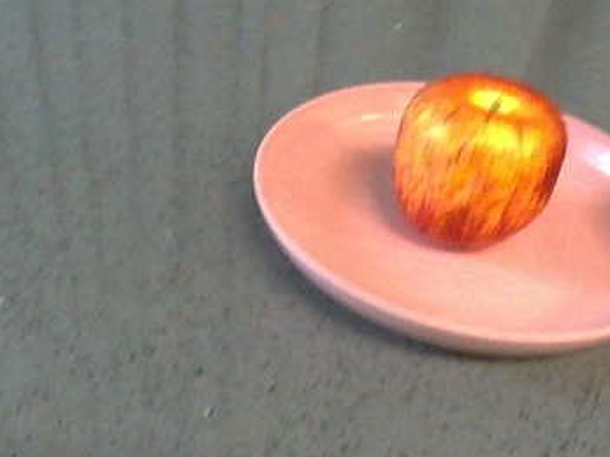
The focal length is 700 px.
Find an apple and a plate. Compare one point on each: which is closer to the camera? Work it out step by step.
Apple: pixel (482, 137), depth ≈ 26.9 cm
Plate: pixel (607, 259), depth ≈ 31.6 cm
Compare the depths: 26.9 < 31.6
Closer: apple
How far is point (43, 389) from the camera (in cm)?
24.8
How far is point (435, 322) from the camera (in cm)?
24.8
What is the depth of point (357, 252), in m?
0.309
